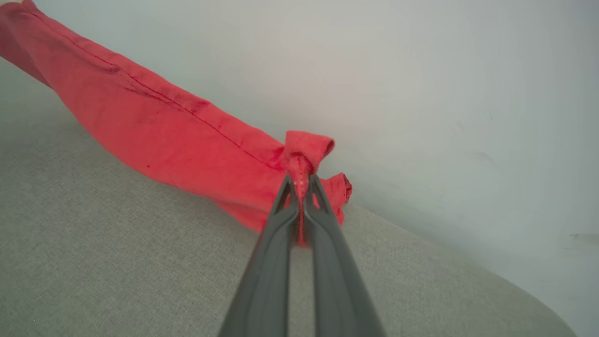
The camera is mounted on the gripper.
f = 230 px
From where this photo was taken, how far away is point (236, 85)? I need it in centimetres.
43.7 cm
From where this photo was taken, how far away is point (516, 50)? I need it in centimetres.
23.6 cm
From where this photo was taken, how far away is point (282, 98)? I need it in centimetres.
40.9 cm
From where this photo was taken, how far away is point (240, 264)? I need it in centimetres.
22.6 cm
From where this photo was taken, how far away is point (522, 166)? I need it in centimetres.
30.0 cm
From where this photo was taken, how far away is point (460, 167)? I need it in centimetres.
34.1 cm
